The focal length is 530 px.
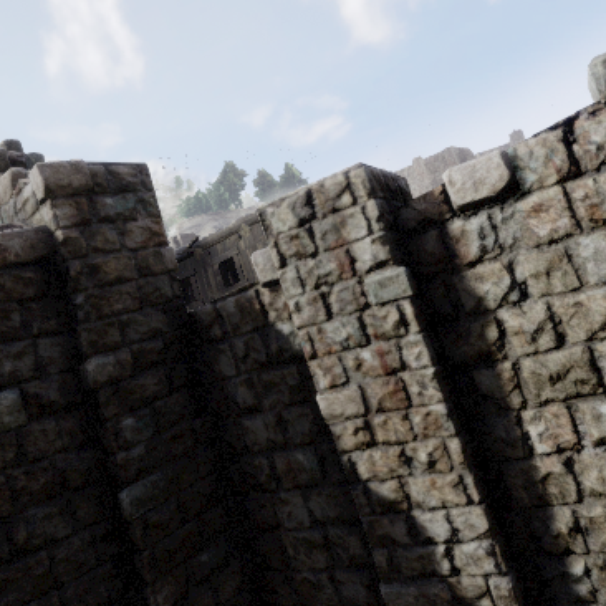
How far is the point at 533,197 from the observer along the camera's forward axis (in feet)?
15.0

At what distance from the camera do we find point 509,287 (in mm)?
4758

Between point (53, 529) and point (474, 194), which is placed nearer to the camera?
point (474, 194)

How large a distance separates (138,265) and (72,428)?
196 cm

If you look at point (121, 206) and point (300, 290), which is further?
point (121, 206)

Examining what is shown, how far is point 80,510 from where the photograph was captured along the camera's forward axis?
19.2 ft

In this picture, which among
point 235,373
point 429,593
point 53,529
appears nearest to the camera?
point 429,593

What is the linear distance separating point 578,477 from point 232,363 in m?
3.92

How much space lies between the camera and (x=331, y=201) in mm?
5125

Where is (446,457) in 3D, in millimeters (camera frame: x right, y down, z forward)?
(1347, 1435, 4841)

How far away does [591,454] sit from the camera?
4.56m

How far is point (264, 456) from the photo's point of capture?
6403mm

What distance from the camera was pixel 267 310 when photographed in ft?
20.2

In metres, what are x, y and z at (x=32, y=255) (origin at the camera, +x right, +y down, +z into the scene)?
(-2.89, -0.52, 6.02)

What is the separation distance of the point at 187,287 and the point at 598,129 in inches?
871

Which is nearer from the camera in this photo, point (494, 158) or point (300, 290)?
point (494, 158)

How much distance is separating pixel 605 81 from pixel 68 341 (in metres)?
5.91

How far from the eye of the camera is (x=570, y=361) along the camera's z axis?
4564 mm

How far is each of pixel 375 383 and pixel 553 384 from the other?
5.41ft

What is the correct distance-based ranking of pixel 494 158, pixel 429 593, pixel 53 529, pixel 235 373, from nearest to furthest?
pixel 494 158 < pixel 429 593 < pixel 53 529 < pixel 235 373

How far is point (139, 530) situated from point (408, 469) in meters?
3.00

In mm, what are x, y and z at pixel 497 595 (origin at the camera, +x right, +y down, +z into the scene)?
(1784, 2652, 4717)

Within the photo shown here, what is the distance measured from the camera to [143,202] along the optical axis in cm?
683
